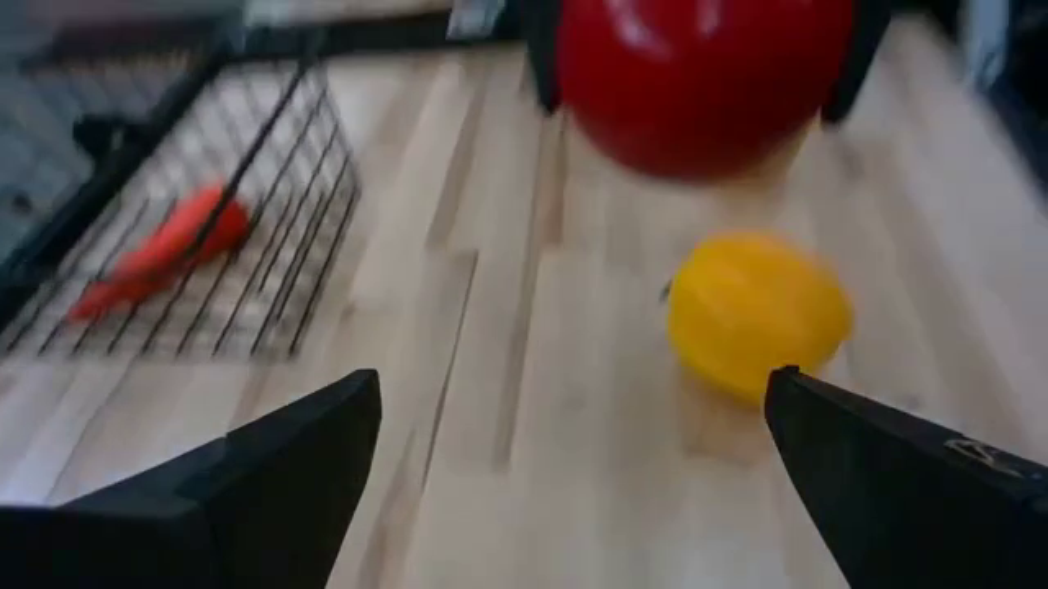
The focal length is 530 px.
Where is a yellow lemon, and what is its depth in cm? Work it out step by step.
Position in the image: (758, 300)
Opposite edges: (685, 262), (820, 365)
Apparent size = √((820 - 685)² + (365 - 262)²) = 170 px
Physical size ≈ 7.7 cm
Distance from the camera = focal length · physical size / apparent size = 530 · 7.7 / 170 = 24.0 cm
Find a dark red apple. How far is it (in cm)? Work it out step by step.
Position in the image: (700, 76)
Opposite edges: (562, 89), (831, 89)
Apparent size = 831 - 562 = 269 px
Physical size ≈ 5.7 cm
Distance from the camera = focal length · physical size / apparent size = 530 · 5.7 / 269 = 11.2 cm
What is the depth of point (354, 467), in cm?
9.4
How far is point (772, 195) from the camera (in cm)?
36.8
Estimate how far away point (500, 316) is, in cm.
34.0
